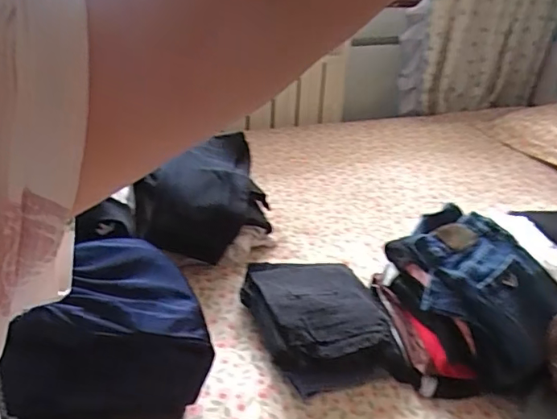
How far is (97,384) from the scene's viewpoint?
0.628 meters

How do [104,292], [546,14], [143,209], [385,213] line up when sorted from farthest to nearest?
[546,14] → [385,213] → [143,209] → [104,292]

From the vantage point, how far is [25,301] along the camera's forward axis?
0.223 metres

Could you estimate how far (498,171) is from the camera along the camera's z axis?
1.340m

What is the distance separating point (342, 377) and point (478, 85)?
1.170 metres

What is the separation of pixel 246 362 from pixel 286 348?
89mm

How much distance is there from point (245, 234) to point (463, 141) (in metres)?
0.803

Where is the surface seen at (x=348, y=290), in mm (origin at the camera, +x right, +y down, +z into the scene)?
(119, 138, 857)

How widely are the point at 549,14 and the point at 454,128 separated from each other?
1.451 feet

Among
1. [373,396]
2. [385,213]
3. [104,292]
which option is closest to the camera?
[104,292]

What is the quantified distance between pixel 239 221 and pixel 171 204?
13.0 cm

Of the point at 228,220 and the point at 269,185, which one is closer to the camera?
the point at 228,220

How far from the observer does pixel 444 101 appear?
1.643 meters

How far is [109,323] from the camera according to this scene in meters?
0.640

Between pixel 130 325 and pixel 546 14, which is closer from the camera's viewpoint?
pixel 130 325

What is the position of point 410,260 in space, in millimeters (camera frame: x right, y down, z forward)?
(219, 85, 837)

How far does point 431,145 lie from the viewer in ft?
4.805

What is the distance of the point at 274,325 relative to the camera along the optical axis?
2.540ft

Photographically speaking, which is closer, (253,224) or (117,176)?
(117,176)

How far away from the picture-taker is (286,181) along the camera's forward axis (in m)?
1.284

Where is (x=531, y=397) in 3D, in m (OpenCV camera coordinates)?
(0.367, 0.273, 0.730)

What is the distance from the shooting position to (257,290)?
2.776ft

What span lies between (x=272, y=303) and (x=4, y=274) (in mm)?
641
